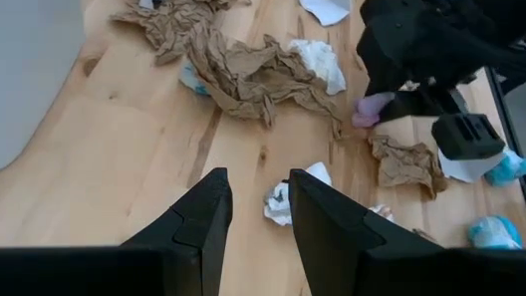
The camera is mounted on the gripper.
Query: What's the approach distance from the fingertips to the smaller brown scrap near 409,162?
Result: 20.8 centimeters
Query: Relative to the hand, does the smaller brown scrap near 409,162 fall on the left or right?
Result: Right
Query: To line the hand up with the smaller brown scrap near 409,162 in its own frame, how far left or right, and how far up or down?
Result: 17.5 centimeters to the right and 9.2 centimeters down
